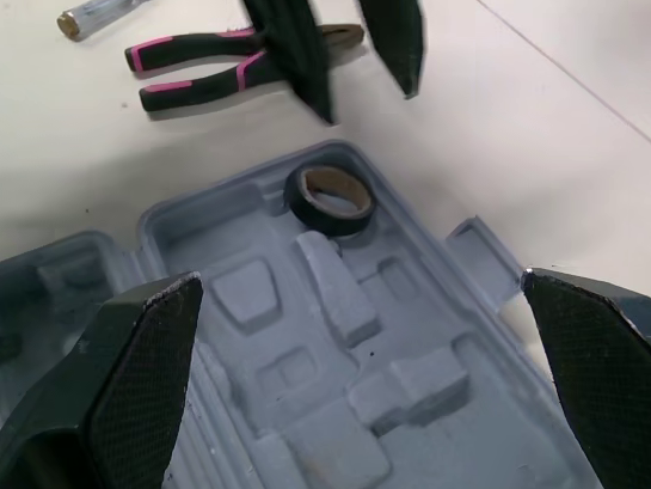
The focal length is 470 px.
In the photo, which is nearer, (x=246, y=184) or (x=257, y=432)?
(x=257, y=432)

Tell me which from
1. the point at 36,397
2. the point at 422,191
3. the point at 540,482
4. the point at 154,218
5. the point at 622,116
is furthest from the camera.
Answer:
the point at 622,116

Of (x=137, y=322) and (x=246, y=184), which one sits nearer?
(x=137, y=322)

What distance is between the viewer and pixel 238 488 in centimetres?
15.9

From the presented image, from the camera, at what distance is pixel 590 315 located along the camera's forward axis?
77 millimetres

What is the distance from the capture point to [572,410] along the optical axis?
0.278 ft

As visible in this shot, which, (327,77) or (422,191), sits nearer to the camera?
(327,77)

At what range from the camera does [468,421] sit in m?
0.185

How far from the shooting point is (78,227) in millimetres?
227

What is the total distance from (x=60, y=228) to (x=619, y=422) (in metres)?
0.235

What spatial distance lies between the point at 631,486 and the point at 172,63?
12.14 inches

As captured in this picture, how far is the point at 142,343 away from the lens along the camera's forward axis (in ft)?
0.228

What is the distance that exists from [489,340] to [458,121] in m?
0.144

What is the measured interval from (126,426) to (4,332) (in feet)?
0.556

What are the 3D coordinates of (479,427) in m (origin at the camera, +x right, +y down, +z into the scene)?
(0.061, 0.072, 0.184)

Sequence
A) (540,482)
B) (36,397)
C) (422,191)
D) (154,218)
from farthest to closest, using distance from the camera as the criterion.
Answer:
1. (422,191)
2. (154,218)
3. (540,482)
4. (36,397)

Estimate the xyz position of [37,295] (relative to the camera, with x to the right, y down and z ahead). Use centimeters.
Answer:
(-12.5, 2.2, 20.2)

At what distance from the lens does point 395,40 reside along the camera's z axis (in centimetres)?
18.9

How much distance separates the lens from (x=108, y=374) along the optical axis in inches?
2.39

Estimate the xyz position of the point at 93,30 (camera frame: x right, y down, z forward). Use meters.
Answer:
(-0.153, -0.141, 0.308)

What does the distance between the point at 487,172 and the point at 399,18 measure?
0.361 feet

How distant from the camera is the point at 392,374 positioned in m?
0.190
